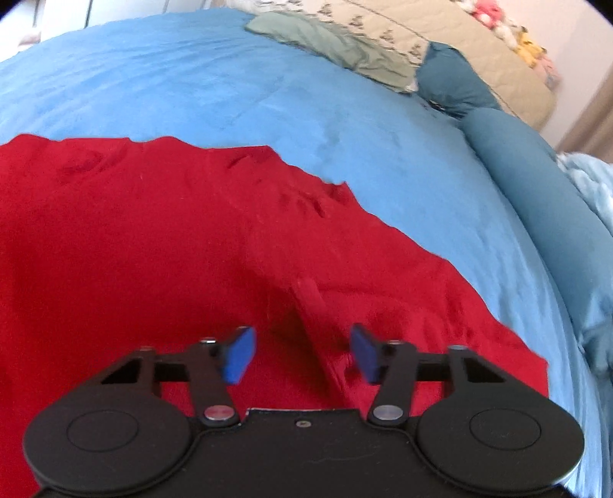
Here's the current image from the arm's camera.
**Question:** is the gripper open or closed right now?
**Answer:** The gripper is open.

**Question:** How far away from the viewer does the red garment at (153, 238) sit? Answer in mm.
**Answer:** about 159 millimeters

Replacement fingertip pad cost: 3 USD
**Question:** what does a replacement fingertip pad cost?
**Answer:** 3 USD

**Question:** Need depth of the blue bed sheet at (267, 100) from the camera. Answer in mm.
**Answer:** about 358 millimeters

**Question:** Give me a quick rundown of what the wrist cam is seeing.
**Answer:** A red cloth is spread over a blue-covered surface that looks like a bed, with the black gripper at the bottom of the view. Behind it are a folded olive-green cloth, a dark teal-blue bundle and a cream padded edge. A few small plush-looking toys sit at the top right.

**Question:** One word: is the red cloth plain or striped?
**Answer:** Plain

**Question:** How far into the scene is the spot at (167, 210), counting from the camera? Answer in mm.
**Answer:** about 175 millimeters

